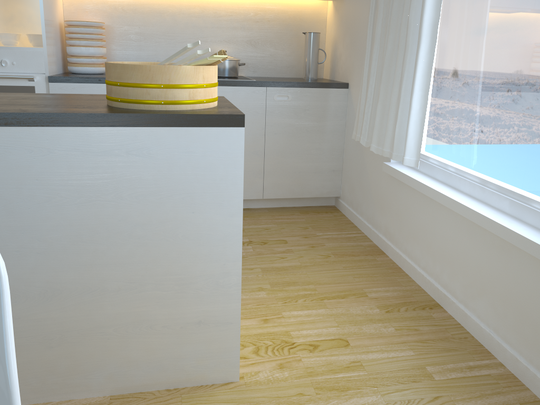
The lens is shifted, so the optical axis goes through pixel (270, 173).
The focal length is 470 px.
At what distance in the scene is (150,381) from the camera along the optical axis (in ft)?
5.21

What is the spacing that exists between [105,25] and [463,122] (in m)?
2.62

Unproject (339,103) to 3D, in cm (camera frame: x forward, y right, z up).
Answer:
(336, 50, 50)

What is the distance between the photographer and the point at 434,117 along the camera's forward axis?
243cm

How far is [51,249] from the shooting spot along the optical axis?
1.41 m

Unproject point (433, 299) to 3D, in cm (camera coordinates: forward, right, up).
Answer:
(227, 79, -62)

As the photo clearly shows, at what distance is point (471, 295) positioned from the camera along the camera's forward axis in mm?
2006

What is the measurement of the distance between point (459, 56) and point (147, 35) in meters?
2.31

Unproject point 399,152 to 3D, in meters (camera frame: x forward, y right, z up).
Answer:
(2.40, 0.67, 0.10)

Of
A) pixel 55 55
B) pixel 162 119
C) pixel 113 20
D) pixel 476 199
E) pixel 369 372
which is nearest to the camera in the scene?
pixel 162 119

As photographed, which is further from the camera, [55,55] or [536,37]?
[55,55]

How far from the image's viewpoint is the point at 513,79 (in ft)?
6.12

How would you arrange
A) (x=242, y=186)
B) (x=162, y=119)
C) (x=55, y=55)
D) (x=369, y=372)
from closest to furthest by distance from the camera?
1. (x=162, y=119)
2. (x=242, y=186)
3. (x=369, y=372)
4. (x=55, y=55)

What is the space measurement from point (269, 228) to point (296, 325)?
116 centimetres

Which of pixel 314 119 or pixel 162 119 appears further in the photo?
pixel 314 119

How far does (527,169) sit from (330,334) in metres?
1.02

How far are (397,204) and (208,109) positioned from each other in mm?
1513

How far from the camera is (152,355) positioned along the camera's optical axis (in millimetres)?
1566

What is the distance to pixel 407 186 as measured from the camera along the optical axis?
253 cm

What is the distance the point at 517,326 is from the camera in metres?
1.74

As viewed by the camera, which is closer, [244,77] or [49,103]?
[49,103]

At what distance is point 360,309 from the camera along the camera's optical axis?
2.16 m

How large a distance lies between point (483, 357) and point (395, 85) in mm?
1325
